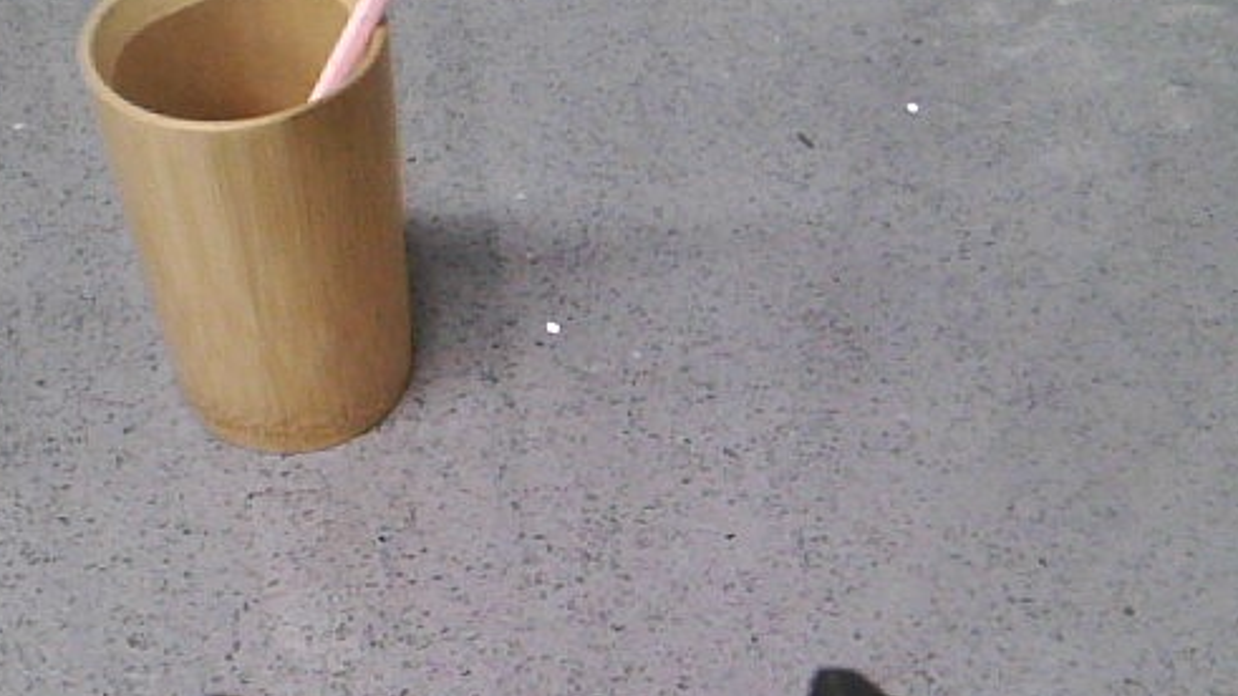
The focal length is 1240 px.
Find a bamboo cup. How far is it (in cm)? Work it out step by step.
Position in the image: (260, 195)
Edges: (136, 239), (399, 159)
Apparent size = √((399 − 136)² + (239 − 159)²) = 275 px
True size ≈ 7.5 cm
Depth = focal length × true size / apparent size = 1240 × 7.5 / 275 = 33.8 cm
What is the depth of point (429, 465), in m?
0.401
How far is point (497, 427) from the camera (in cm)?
41.2
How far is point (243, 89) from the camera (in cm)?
37.5
